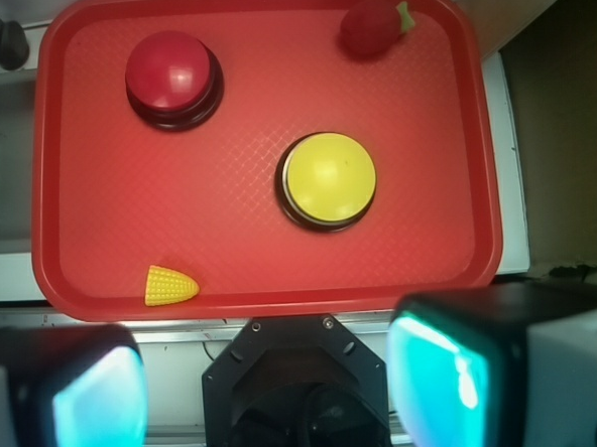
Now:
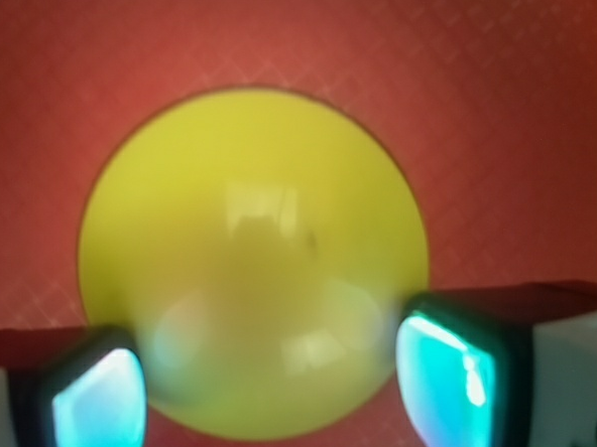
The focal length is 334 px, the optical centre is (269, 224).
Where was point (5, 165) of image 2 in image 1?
[238, 166]
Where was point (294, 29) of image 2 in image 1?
[325, 112]
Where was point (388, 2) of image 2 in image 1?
[354, 98]
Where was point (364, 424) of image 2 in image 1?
[368, 238]
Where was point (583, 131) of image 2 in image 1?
[433, 128]
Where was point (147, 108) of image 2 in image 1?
[282, 143]
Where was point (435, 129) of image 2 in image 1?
[375, 137]
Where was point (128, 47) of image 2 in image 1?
[273, 124]
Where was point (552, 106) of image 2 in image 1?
[418, 121]
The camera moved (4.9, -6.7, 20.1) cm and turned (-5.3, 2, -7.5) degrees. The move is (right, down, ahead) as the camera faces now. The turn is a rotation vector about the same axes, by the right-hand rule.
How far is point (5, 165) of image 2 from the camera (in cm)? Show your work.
In image 1: (238, 166)
Lens distortion: too large to triangulate
Estimated depth: about 9.3 cm
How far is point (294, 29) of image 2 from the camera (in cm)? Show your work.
In image 1: (325, 112)
Lens distortion: small
Without the rotation = (325, 112) rotated by (5.3, -2, 7.5) degrees = (331, 85)
Disparity in y = 85 - 29 = 56 px
Pixels from centre = 85 - 224 = -139 px
Depth = (focal length * move down - pixels from centre * move ahead) / disparity = (334 * (-6.7) - (-139) * 20.1) / 56 = (-2237.8 - (-2793.9)) / 56 = 556.1 / 56 = 9.9 cm
